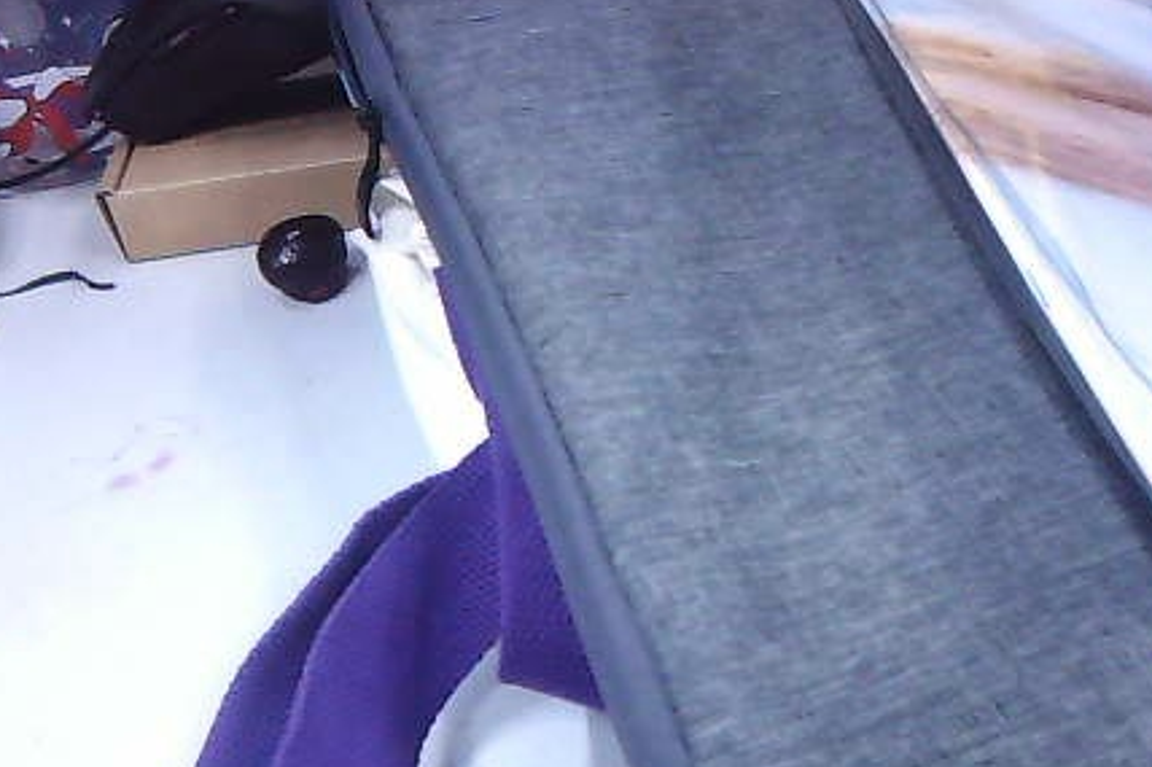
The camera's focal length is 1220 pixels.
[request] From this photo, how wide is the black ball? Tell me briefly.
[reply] About 2.9 cm across.
